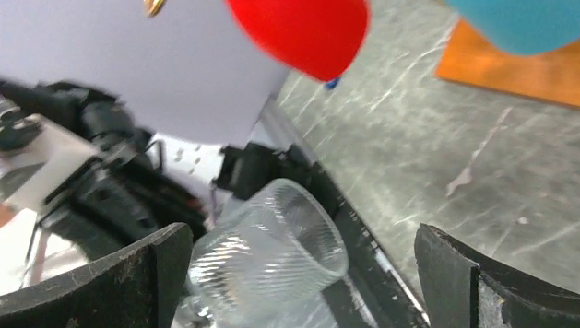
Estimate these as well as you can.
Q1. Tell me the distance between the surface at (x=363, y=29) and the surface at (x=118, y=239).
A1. 237mm

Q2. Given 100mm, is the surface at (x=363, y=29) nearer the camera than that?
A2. no

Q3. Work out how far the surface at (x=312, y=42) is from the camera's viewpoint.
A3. 319mm

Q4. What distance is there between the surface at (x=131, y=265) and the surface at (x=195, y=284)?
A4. 134mm

